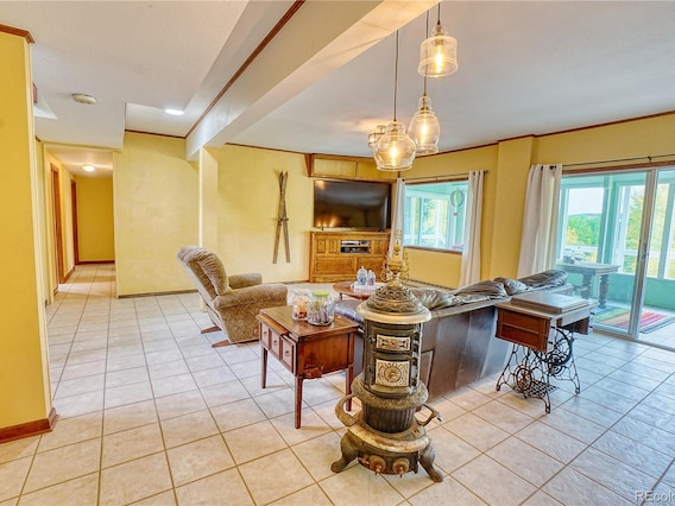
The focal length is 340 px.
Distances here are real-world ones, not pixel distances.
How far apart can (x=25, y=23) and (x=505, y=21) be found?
2.65 meters

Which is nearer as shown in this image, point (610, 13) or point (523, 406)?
point (610, 13)

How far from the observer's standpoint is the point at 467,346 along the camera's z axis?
8.63ft

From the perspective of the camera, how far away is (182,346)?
344 cm

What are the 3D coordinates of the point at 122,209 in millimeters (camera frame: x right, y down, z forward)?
(-3240, -653, 5074)

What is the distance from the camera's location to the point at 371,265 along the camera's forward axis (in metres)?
7.19

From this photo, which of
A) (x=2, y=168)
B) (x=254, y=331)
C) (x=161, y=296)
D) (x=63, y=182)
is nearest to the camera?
(x=2, y=168)

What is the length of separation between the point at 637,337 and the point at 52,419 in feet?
18.4

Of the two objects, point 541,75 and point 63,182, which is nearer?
point 541,75

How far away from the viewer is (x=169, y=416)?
2249 mm

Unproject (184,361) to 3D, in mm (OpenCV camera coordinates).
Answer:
(-1398, 994, 3084)

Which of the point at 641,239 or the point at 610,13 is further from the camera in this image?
the point at 641,239

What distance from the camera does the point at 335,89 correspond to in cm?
317

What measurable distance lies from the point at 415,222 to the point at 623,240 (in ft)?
11.9

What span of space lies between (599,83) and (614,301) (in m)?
2.70

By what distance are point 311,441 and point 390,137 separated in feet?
7.28

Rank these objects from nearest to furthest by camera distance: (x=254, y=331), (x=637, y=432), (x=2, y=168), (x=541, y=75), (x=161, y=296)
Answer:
(x=2, y=168) → (x=637, y=432) → (x=541, y=75) → (x=254, y=331) → (x=161, y=296)

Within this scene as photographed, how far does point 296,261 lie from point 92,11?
533 cm

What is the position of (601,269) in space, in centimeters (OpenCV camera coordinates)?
(331, 20, 433)

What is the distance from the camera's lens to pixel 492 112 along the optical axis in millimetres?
3834

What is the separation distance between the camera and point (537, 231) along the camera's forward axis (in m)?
4.67

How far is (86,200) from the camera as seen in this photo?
329 inches

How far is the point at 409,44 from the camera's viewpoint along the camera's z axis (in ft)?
7.79
